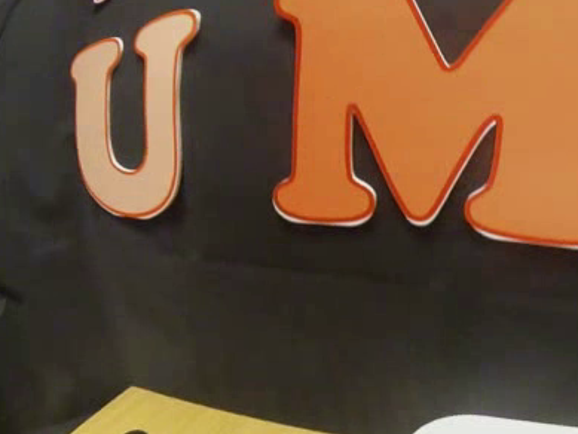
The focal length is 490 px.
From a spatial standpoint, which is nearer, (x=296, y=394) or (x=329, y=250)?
(x=329, y=250)

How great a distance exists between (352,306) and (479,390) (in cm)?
17.1

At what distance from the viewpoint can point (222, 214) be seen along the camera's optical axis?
529 millimetres

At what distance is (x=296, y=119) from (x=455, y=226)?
0.184 metres

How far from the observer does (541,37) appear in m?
0.307

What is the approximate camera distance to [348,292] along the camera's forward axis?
48.3cm

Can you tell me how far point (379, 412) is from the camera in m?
0.538

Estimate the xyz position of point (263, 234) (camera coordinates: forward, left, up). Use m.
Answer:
(0.508, 0.027, -0.019)

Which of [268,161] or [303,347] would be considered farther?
[303,347]

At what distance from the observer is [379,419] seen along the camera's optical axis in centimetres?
54.5

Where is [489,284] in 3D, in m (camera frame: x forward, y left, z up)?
(0.398, -0.180, -0.068)

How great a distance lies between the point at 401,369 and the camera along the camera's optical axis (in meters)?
0.491

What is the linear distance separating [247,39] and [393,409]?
490 millimetres

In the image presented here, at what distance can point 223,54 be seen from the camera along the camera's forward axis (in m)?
0.465

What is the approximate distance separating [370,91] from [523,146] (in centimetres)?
13.8

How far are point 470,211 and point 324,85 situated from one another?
181 mm

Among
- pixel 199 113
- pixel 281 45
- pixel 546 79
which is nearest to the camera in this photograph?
pixel 546 79

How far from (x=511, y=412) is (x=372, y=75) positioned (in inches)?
16.46

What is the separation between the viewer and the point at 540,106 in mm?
322

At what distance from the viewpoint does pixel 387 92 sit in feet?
1.258

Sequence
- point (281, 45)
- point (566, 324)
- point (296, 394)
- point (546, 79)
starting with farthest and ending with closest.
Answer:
point (296, 394) → point (281, 45) → point (566, 324) → point (546, 79)

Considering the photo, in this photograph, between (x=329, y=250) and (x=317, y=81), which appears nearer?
(x=317, y=81)

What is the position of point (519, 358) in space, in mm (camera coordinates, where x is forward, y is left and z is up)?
(410, -222, -159)
